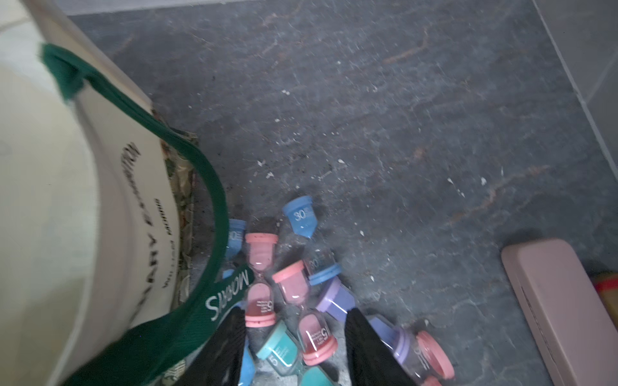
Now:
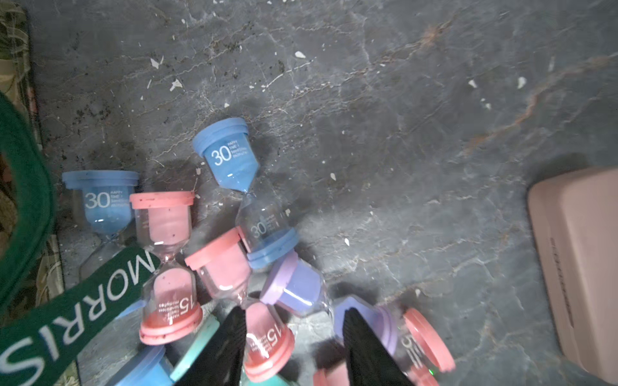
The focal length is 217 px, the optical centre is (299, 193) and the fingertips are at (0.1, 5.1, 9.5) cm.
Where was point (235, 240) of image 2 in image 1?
[300, 268]
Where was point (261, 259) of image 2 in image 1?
[317, 279]
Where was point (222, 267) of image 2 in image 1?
[291, 284]
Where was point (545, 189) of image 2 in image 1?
[509, 250]
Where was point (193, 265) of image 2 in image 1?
[275, 280]
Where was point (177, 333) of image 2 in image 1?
[266, 322]
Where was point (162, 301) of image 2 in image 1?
[256, 301]
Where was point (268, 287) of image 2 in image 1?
[321, 300]
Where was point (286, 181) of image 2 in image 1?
[331, 234]
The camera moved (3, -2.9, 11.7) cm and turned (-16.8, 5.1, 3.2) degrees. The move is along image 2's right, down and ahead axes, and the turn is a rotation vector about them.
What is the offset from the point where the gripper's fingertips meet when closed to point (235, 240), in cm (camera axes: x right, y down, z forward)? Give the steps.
Same point in image 1: (300, 268)
Lens distortion: small
Corrected for the turn = (300, 268) rotated by (16.8, -5.1, -3.2) degrees = (283, 202)
Parallax in x = 283 - 235 = 48 px
Pixels from centre = 283 - 299 = -16 px
Depth = (focal length * move right - pixels from centre * move ahead) / parallax = (217 * 3 - (-16) * 11.7) / 48 = (651 - (-187.2)) / 48 = 838.2 / 48 = 17.5 cm
Right of the camera ≈ -5.2 cm
Down from the camera ≈ 3.5 cm
From the fingertips = (right, down, depth) - fingertips = (-5.2, 3.5, 17.5) - (0.1, 5.1, 9.5) = (-5.3, -1.6, 8.0) cm
Between the fingers? no
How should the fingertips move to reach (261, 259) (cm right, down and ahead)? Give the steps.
Same point in image 1: (317, 279)
Lens distortion: small, but non-square pixels can throw off triangulation
Depth by eye ≈ 15.4 cm
Right of the camera ≈ -2.6 cm
Down from the camera ≈ 4.4 cm
From the fingertips = (right, down, depth) - fingertips = (-2.6, 4.4, 15.4) - (0.1, 5.1, 9.5) = (-2.7, -0.7, 5.9) cm
Between the fingers? no
